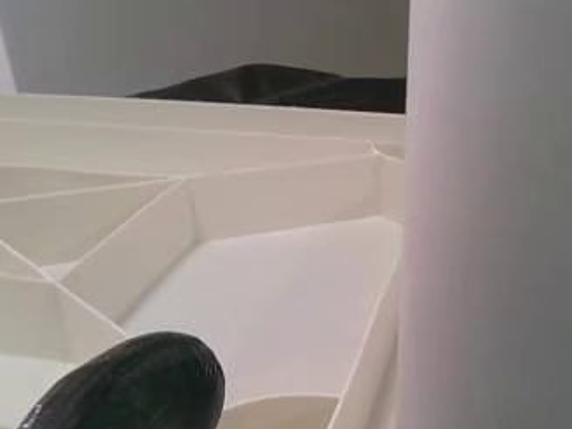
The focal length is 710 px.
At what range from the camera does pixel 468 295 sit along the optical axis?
0.207 feet

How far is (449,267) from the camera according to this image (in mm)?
64

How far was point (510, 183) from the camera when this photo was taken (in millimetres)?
58

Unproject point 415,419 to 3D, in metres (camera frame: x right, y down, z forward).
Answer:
(0.014, 0.021, 0.071)

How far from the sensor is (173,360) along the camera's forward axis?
0.279 feet

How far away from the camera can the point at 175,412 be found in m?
0.081

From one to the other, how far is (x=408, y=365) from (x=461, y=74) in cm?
3.0

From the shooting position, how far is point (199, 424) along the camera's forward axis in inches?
3.41

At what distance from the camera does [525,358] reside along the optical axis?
6.0 centimetres

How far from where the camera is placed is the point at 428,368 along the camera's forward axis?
6.8cm

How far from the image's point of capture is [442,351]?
66 mm

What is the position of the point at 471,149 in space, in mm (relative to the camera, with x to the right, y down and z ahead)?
(16, -6, 60)

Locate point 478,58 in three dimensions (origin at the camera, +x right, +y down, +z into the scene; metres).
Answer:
(0.016, -0.013, 0.059)
